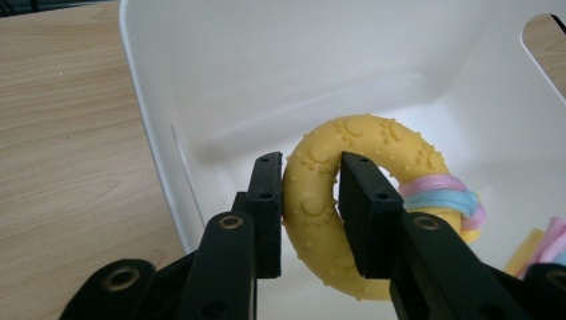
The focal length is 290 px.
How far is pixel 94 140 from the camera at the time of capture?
0.229 metres

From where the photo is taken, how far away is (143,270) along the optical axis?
0.060m

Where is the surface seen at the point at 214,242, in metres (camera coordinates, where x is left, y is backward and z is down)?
(0.015, -0.065, 0.018)

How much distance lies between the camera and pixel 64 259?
201 mm

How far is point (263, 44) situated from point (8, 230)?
0.712 ft

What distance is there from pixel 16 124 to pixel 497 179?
405 mm

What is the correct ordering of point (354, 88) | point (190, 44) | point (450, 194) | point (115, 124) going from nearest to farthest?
point (450, 194), point (190, 44), point (115, 124), point (354, 88)

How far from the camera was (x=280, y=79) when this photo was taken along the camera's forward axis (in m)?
0.226

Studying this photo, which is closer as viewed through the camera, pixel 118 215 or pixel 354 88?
pixel 118 215

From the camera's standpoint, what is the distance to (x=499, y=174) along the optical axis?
25.7 cm

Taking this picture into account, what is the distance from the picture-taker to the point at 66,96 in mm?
237

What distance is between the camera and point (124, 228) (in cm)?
21.3

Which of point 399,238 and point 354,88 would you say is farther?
point 354,88

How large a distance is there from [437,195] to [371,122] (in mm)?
33

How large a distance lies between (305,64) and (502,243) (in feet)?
0.772

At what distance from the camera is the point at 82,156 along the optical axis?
224mm

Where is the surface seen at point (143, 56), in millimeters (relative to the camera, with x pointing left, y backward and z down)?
(53, -109, -39)
